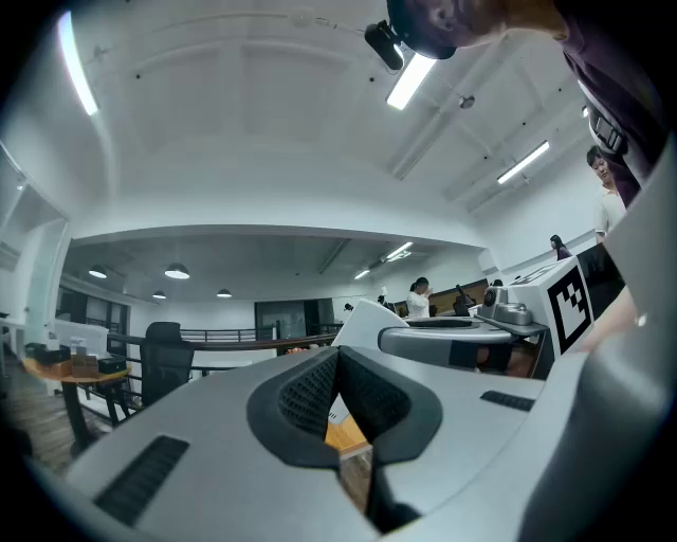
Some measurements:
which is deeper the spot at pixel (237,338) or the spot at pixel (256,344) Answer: the spot at pixel (237,338)
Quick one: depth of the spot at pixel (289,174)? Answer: 2.14 m
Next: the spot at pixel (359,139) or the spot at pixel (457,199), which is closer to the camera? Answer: the spot at pixel (359,139)
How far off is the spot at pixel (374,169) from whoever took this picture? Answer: 2.85 m
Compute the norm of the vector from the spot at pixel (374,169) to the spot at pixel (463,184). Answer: 2.61 m
